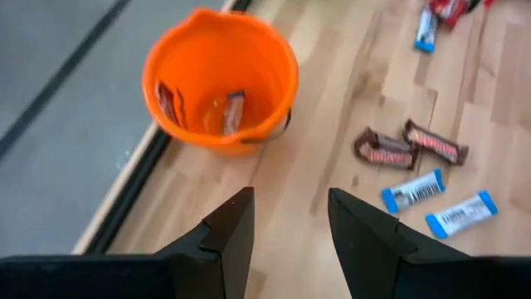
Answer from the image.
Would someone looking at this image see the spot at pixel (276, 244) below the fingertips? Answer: yes
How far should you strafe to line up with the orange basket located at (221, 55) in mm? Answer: 73 mm to the left
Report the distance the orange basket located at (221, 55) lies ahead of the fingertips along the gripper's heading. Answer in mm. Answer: 284 mm
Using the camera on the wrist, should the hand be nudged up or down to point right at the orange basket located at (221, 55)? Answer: up
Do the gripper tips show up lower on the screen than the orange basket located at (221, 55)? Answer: yes
